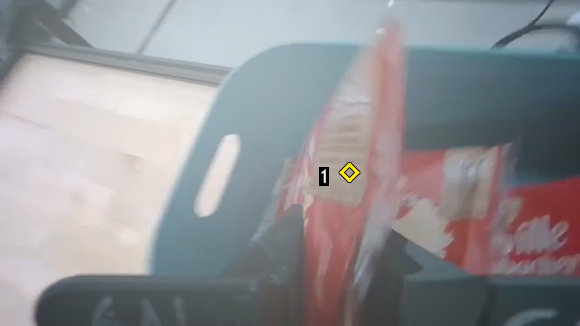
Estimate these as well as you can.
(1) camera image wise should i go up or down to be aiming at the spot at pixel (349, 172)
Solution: Up
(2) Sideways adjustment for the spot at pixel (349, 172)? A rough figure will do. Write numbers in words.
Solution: Right four millimetres
